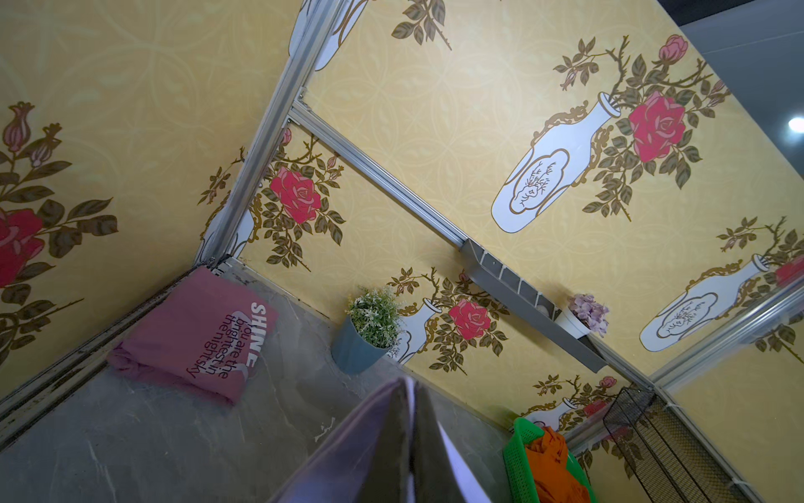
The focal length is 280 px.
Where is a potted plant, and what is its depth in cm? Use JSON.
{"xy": [369, 329], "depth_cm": 65.5}
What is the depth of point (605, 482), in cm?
81.5
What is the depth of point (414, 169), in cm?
64.4
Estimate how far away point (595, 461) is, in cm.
86.4
